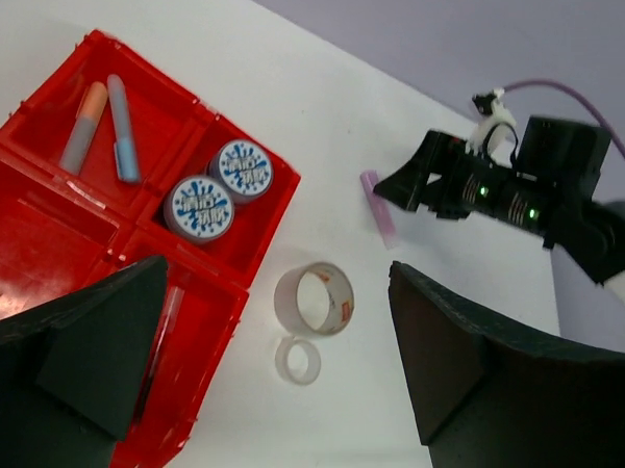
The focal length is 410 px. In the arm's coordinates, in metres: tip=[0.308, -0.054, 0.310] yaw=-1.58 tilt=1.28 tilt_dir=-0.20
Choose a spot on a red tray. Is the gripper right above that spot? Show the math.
Red tray: pixel (45, 231)
Where the gripper would land: (121, 326)
Offset right in the image ≈ -0.078 m
Offset up in the image ≈ 0.080 m
Image right, in the arm's axes = (cos(yaw), sin(yaw)) = (cos(-1.58), sin(-1.58)) = (-0.009, -1.000)
Image up, in the arm's axes = (-sin(yaw), cos(yaw)) = (1.000, -0.009)
Move = offset right × image right + offset up × image up = -0.078 × (-0.009, -1.000) + 0.080 × (1.000, -0.009) = (0.081, 0.077) m
Goal = tip + move = (0.308, -0.054) + (0.081, 0.077) = (0.389, 0.023) m
Length of the move = √(0.081² + 0.077²) = 0.112 m
Lined up (within 0.02 m)? 0.112 ≥ 0.02, so no
